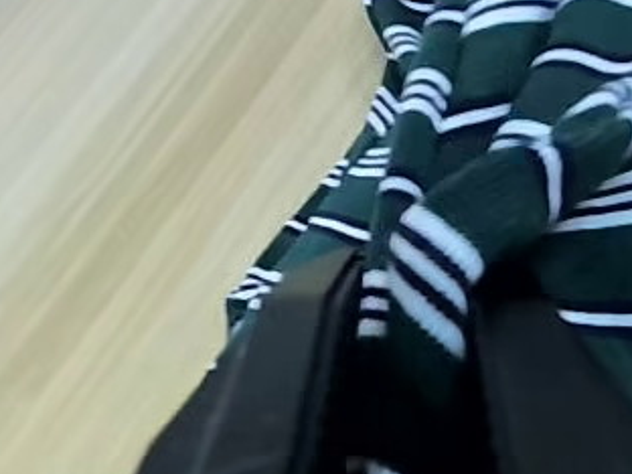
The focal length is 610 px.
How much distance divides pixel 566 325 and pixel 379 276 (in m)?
0.022

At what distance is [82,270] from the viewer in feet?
0.669

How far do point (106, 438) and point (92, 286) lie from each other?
4.9 centimetres

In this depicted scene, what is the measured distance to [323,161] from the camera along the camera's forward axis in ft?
0.586

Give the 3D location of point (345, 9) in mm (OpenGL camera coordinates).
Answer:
(10, 78, -205)

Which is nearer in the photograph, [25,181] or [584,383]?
[584,383]

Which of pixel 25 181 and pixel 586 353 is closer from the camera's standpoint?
pixel 586 353

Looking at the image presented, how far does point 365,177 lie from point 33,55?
8.32 inches

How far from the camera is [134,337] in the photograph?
181 millimetres

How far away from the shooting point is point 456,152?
92 millimetres

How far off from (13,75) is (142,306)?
0.159 m

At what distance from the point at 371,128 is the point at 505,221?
9.5cm

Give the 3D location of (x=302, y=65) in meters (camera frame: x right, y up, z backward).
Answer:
(-0.004, 0.057, -0.201)

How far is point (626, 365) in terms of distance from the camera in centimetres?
8.3

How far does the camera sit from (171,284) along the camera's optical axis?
0.603 feet

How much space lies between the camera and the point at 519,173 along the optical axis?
0.237 ft

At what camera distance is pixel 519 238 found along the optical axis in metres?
0.072

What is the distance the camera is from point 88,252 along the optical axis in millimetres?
207

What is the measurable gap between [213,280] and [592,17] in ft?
0.397

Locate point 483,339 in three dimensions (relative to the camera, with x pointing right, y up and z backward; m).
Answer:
(0.018, -0.011, -0.064)
